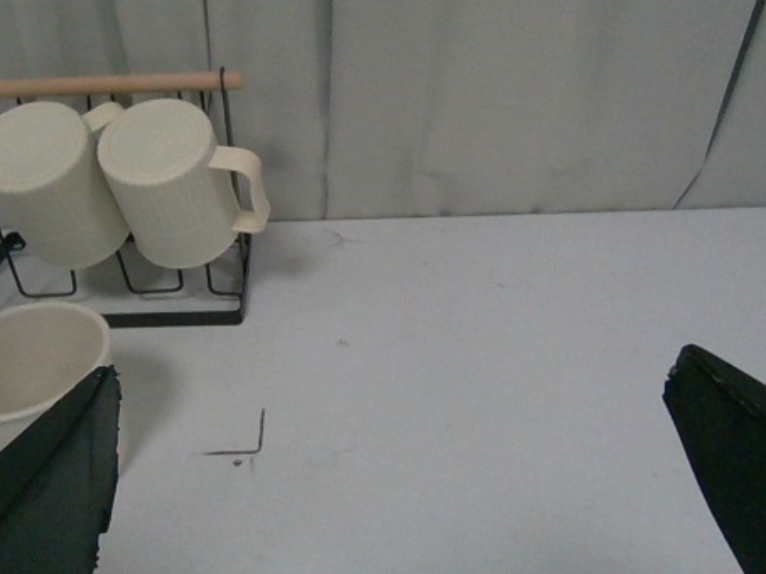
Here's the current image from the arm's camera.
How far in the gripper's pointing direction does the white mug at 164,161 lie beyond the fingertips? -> About 30.3 cm.
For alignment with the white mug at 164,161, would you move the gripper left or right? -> The answer is left.
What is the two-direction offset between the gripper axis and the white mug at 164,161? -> Shift 10.1 cm left and 10.8 cm down.
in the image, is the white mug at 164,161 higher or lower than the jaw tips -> In the image, the white mug at 164,161 appears higher than the jaw tips.
